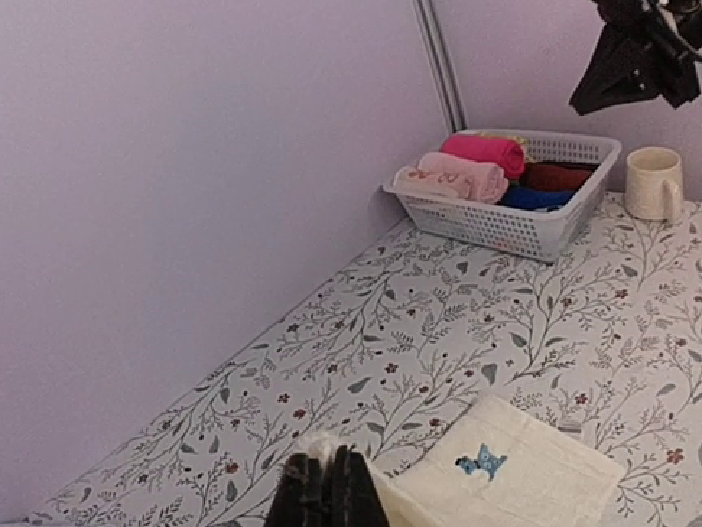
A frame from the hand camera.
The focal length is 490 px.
**Question:** What's the camera depth reading for the spot at pixel [444, 169]? I need it in metres.
**Answer:** 0.789

**Question:** I'm wondering how far the spot at pixel [130, 520] is from the spot at pixel [444, 169]. I need it in metres.
**Answer:** 0.686

**Question:** Between the spot at pixel [257, 344] and the spot at pixel [62, 325], what's the distance? I need it in metres.
**Answer:** 0.294

**Question:** Nearer to camera: the spot at pixel [617, 475], or the spot at pixel [130, 520]?
**Answer:** spot at pixel [617, 475]

**Question:** Please compute the straight-line distance between the spot at pixel [617, 475] and the spot at pixel [234, 413]. I need it in metres.
**Answer:** 0.458

